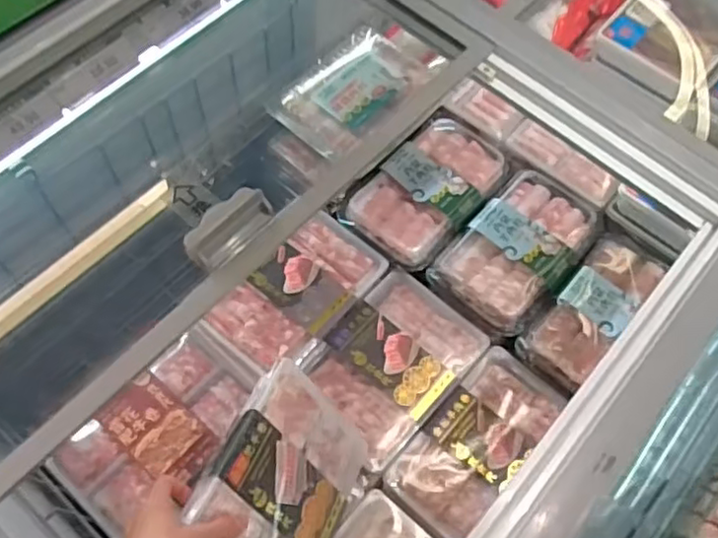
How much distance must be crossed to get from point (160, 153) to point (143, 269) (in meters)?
0.191

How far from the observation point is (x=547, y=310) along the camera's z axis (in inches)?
35.28

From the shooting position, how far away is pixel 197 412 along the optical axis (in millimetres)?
875

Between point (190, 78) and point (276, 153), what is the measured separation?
196 millimetres

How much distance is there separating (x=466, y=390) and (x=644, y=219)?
352 mm

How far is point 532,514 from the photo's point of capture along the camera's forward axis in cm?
50.5

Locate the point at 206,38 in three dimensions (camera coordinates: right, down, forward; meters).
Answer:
(-0.188, -0.284, 0.824)

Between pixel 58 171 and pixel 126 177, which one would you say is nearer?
pixel 58 171

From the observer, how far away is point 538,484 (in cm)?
52.1

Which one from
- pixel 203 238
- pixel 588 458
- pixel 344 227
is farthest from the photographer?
pixel 344 227

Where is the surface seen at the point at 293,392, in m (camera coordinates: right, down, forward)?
(-0.072, 0.136, 0.733)

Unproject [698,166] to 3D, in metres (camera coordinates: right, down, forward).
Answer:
(0.339, -0.103, 0.665)

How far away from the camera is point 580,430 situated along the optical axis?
0.543 m

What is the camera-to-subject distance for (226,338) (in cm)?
85.5

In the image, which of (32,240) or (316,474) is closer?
(316,474)

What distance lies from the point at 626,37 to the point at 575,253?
414 mm

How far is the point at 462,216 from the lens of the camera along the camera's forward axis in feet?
3.097

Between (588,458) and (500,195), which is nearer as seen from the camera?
(588,458)

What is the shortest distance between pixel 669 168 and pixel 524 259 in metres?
0.265

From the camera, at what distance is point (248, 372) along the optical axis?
2.830ft

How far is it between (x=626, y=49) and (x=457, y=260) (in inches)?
18.80

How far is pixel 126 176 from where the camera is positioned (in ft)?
2.856

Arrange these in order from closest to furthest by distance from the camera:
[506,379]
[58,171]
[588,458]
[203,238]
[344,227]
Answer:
1. [588,458]
2. [203,238]
3. [58,171]
4. [506,379]
5. [344,227]
